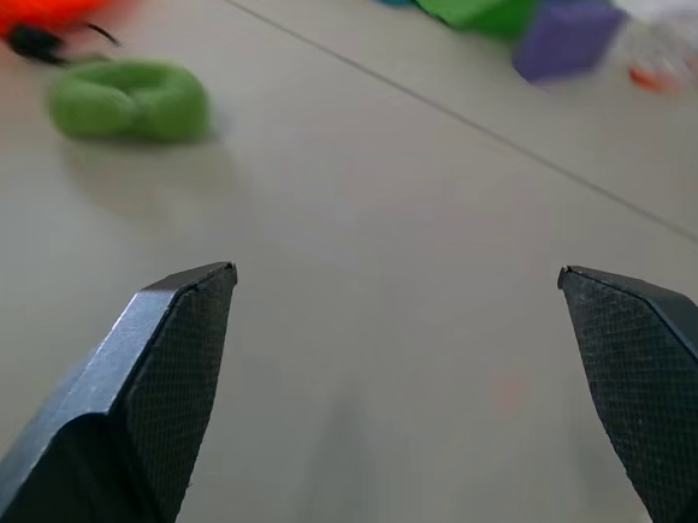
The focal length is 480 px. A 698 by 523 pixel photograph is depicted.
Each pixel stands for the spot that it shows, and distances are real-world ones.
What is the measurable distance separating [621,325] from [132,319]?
7.8cm

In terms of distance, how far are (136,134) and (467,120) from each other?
0.648ft

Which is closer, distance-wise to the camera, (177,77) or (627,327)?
(627,327)

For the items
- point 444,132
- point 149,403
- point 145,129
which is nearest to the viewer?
point 149,403

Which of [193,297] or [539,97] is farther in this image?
[539,97]

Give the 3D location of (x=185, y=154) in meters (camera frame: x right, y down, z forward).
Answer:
(-0.078, -0.051, 0.227)

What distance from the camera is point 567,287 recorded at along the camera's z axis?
102 millimetres

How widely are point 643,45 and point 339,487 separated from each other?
0.570 metres

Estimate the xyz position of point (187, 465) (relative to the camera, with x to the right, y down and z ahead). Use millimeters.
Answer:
(-25, 31, 73)

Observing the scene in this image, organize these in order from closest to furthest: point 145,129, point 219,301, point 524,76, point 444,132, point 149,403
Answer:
point 149,403 → point 219,301 → point 145,129 → point 444,132 → point 524,76

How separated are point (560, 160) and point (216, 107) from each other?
8.23 inches

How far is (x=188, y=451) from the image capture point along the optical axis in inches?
2.89

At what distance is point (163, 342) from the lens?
2.62 inches

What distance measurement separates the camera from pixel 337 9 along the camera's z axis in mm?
388

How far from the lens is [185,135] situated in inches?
8.87

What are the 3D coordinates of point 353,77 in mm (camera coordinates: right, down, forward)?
(3, -122, 314)

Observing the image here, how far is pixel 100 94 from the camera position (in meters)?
0.206

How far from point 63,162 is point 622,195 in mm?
300

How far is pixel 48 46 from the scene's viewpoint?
0.256 metres

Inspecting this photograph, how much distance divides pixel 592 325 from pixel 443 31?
1.238ft

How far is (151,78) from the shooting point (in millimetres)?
230

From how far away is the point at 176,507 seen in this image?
0.226ft

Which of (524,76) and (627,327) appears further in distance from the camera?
(524,76)
